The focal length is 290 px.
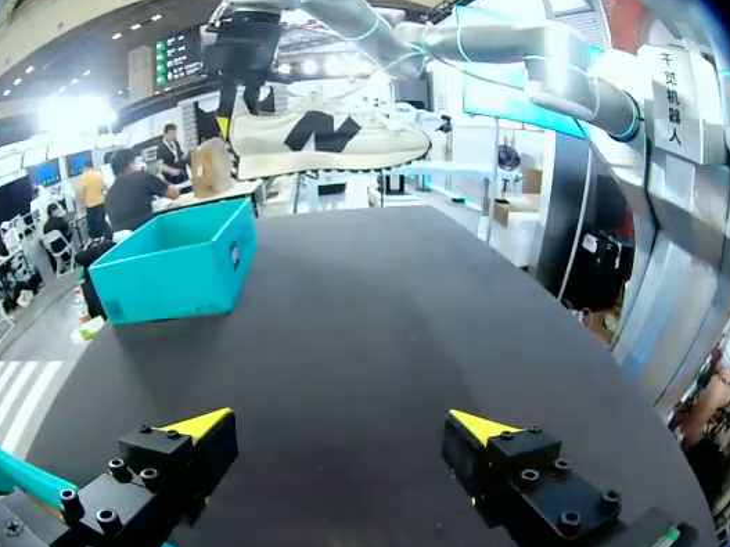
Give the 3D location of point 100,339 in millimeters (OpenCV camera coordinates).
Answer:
(-531, 118, 399)

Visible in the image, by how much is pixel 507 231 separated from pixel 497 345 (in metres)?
1.833

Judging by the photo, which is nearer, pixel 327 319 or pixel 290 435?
pixel 290 435

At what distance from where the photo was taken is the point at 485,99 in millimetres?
1203

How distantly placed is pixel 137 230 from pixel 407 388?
73.1cm

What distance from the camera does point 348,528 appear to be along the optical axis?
18.5cm

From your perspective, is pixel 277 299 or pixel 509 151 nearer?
pixel 277 299

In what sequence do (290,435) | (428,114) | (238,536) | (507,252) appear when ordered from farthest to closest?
(428,114)
(507,252)
(290,435)
(238,536)

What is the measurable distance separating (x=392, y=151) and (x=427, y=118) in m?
2.886

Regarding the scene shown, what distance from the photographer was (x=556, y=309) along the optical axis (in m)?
0.494

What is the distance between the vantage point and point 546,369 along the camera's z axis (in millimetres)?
357

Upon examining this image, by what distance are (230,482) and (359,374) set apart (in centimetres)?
21.1

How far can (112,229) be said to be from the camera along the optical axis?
3.871 ft

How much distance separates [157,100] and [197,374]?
776.8 centimetres

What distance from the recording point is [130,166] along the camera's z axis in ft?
4.694

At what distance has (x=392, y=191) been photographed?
3435 mm

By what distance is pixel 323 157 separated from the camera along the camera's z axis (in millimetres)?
357

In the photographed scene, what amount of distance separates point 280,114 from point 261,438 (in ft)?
1.298

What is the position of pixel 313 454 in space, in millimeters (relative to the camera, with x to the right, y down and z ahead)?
(-51, 186, 257)

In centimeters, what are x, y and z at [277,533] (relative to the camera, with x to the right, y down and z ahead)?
(-7.3, 22.8, 17.3)

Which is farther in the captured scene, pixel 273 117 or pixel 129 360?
pixel 129 360

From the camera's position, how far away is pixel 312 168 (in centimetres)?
36.2

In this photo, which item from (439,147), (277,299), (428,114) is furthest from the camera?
(439,147)
